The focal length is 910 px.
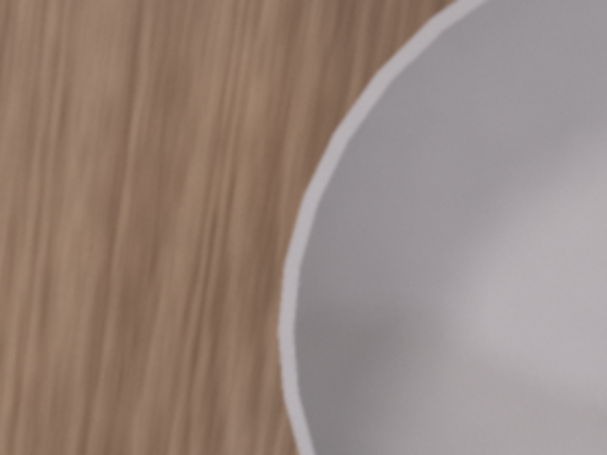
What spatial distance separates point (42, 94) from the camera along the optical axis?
22.4 centimetres

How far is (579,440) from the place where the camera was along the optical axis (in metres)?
0.23

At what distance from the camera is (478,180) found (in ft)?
0.71

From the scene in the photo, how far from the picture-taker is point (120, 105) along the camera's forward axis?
0.22m

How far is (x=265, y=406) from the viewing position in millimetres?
232
